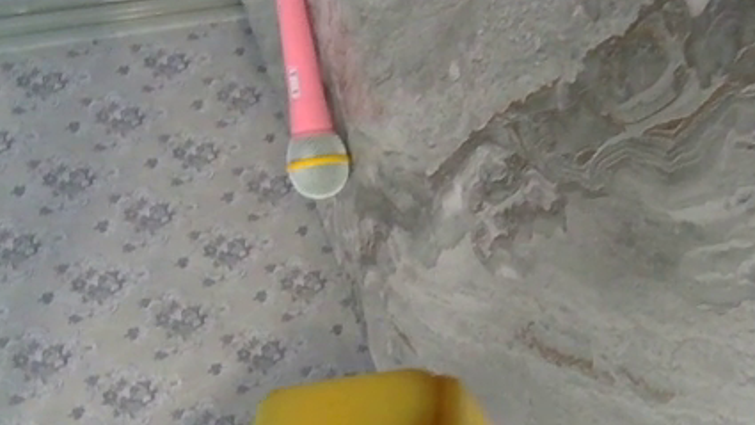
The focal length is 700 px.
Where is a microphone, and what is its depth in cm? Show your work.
Location: (317, 155)
Edges: (275, 5), (326, 195)
Size in pixels = sqrt((326 - 275)^2 + (195 - 5)^2) = 197 px
Actual size ≈ 16.4 cm
Depth = focal length * actual size / size in pixels = 700 * 16.4 / 197 = 58.3 cm
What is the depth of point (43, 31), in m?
0.74
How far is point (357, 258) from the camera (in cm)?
64.4
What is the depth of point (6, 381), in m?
0.64
